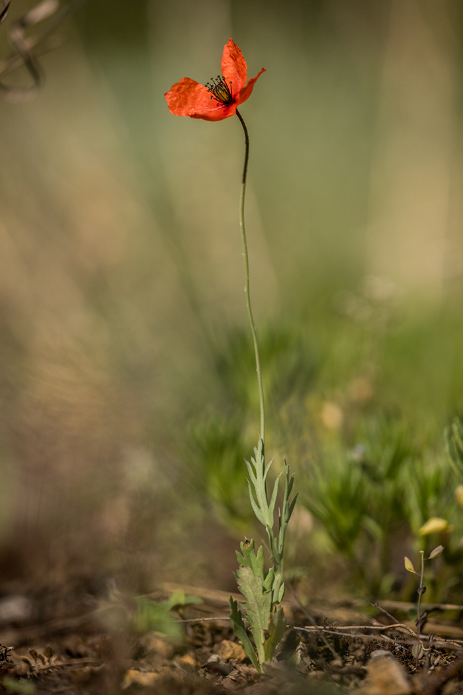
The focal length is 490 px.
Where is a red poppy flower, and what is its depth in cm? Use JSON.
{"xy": [214, 91], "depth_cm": 22.9}
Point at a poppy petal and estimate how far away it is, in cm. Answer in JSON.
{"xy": [234, 66], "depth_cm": 22.1}
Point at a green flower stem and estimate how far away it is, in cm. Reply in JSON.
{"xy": [247, 287], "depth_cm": 23.2}
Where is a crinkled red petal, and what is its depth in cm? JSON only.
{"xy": [191, 99], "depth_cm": 22.8}
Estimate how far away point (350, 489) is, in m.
0.289
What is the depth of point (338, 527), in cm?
29.4
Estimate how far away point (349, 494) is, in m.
0.289
